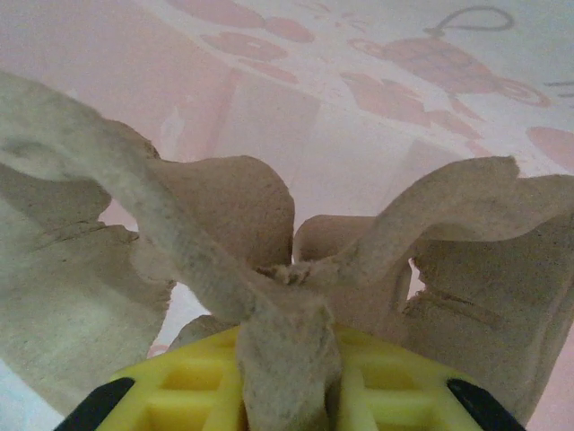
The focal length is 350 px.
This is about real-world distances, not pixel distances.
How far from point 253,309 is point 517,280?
85 millimetres

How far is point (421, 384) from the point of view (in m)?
0.063

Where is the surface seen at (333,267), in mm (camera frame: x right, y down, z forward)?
(10, 11, 73)

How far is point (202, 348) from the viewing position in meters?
0.076

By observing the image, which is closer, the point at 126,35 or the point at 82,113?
the point at 82,113

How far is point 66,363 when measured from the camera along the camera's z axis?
0.370 feet

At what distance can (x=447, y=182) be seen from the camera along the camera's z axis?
0.070 meters

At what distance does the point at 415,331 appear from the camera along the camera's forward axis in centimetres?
11.2

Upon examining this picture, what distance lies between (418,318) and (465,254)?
0.025m

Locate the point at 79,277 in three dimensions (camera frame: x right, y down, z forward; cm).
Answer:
(-6.7, 2.0, 11.4)

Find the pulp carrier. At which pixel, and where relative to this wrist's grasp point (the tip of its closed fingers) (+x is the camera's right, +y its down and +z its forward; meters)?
(80, 270), offset (-0.068, -0.016, 0.020)

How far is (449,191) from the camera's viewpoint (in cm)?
7.0

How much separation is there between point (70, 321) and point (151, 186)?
7.9 cm

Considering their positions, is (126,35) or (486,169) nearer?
(486,169)

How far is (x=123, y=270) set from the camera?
11.9cm

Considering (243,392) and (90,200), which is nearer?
(243,392)

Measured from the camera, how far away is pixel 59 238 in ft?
0.349
